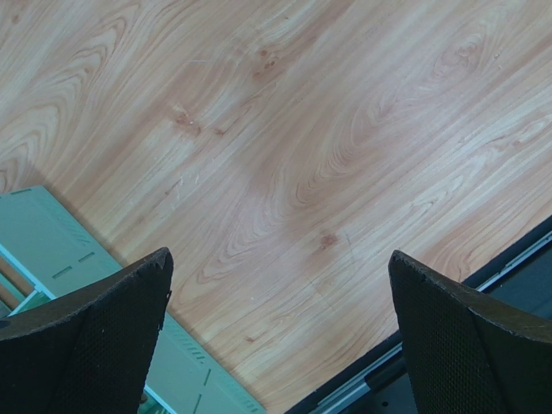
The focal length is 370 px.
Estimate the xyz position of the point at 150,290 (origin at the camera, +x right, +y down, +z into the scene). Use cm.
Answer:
(-4.1, 2.8, 12.3)

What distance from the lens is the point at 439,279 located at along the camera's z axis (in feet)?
0.359

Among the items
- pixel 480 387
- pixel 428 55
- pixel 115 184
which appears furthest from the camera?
pixel 115 184

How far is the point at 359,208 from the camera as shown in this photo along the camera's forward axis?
1.129ft

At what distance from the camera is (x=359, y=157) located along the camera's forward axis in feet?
1.098

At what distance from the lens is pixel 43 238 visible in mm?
314

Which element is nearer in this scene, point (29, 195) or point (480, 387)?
point (480, 387)

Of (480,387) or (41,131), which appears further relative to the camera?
(41,131)

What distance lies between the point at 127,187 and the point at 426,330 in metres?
0.313

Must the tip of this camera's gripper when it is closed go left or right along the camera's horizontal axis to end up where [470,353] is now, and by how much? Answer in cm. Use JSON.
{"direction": "right", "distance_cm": 4.2}

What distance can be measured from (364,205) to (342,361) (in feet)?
0.539

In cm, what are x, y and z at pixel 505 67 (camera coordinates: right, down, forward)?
(19.4, -11.8, 31.1)

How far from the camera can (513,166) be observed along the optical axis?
1.074 feet

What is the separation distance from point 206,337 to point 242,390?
69 mm

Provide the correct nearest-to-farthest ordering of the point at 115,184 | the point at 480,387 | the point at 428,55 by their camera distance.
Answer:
1. the point at 480,387
2. the point at 428,55
3. the point at 115,184

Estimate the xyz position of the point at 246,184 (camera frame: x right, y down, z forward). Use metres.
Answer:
(-0.027, -0.021, 0.346)

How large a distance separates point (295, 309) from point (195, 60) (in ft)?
0.820

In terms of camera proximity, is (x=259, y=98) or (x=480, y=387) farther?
(x=259, y=98)

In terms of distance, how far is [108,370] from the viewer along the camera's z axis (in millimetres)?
94

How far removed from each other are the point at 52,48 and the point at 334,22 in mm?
249

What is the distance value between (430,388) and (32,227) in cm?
32.6

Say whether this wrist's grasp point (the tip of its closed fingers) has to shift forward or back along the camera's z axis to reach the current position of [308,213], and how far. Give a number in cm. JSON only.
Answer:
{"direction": "forward", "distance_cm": 19.9}

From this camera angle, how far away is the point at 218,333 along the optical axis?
380mm

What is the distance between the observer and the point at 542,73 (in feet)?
1.017

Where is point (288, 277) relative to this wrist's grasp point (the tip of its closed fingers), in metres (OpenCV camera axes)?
(0.011, 0.048, 0.214)

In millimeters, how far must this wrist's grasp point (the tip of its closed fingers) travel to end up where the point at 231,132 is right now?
212

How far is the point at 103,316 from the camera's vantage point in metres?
0.091
